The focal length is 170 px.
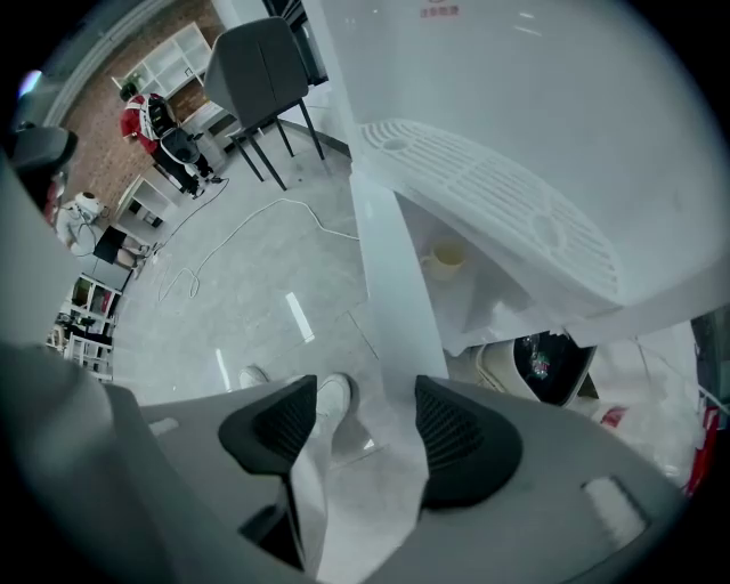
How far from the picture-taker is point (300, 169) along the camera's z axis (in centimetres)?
97.1

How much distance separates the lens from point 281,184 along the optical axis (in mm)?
860

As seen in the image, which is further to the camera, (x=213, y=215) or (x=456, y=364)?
(x=213, y=215)

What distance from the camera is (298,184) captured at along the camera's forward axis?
901 millimetres

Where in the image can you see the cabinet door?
(395, 308)

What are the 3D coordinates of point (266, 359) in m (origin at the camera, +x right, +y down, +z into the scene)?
(-0.354, 0.249, 0.550)

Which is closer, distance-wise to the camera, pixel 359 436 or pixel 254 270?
pixel 359 436

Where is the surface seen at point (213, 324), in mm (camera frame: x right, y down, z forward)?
(-716, 159, 658)

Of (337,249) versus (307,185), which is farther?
(307,185)

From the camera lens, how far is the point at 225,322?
0.646m

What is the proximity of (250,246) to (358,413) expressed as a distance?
89.1 cm

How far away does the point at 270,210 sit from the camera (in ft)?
2.822

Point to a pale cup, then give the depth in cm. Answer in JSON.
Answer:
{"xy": [445, 260], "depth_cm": 38.7}

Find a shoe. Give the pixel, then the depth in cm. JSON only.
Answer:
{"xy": [330, 398], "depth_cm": 42.0}

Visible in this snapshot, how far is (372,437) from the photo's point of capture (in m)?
0.406

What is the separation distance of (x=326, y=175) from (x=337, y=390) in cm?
105.6

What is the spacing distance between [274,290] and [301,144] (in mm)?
1378

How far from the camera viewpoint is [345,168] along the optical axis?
34.08 inches

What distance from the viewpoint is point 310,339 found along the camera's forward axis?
54.9 centimetres

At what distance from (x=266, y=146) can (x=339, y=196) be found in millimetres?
1594
